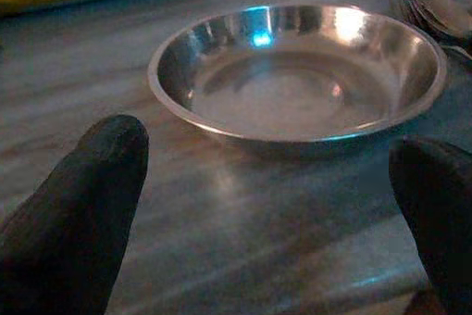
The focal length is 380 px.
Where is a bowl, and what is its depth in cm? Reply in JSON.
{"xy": [301, 80], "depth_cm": 23.3}
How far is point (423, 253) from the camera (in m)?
0.085
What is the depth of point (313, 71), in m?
0.238
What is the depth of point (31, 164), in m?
0.191
